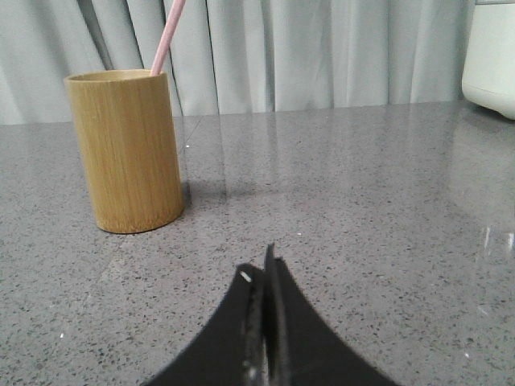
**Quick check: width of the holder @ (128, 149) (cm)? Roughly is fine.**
I'd say 8 centimetres.

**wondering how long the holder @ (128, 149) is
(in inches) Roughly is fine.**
It measures roughly 6 inches.

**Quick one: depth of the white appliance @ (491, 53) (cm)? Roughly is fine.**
Depth: 59 centimetres.

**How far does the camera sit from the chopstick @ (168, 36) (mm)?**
Depth: 312 millimetres.

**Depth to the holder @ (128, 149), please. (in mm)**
Maybe 317 millimetres.

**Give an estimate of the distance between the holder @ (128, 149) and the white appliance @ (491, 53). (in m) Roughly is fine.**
The distance is about 0.55 metres.

